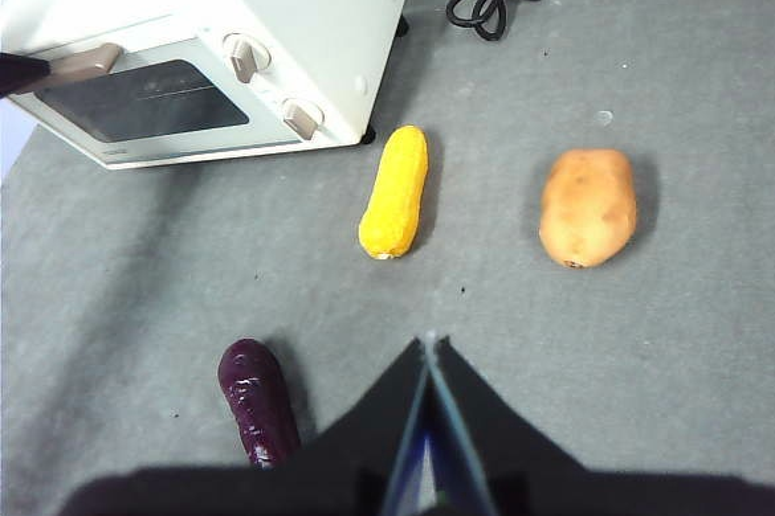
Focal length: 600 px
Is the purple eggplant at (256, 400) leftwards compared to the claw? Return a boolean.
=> true
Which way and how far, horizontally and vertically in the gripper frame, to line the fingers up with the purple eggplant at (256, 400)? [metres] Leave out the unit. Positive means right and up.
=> (-0.133, -0.206)
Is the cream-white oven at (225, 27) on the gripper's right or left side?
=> left
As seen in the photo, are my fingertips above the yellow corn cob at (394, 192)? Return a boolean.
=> false
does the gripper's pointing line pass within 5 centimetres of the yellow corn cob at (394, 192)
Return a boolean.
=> false
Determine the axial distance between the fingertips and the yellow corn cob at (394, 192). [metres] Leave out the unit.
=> 0.356
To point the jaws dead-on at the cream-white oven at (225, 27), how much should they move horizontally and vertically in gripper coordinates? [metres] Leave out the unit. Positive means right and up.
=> (-0.153, 0.056)
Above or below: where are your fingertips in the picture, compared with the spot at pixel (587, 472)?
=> above
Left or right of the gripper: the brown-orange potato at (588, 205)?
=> right
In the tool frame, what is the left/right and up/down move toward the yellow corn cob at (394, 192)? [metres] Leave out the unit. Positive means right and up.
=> (-0.033, -0.072)
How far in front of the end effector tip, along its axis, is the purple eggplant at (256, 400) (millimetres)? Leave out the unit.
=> 260
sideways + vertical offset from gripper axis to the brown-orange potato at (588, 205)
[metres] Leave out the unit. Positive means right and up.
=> (0.102, -0.051)
